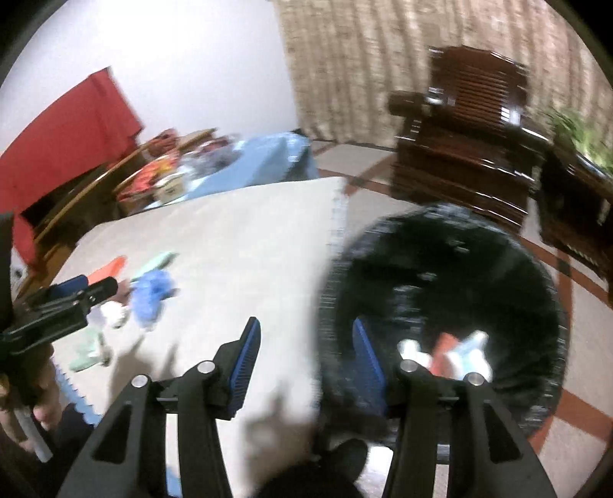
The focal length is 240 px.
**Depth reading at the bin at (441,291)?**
13.5 inches.

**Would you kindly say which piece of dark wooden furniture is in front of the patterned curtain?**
Chair

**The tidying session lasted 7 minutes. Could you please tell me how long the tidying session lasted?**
The tidying session lasted 7 minutes.

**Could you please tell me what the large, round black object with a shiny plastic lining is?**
A lined bin

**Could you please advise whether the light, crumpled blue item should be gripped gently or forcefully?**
Gently

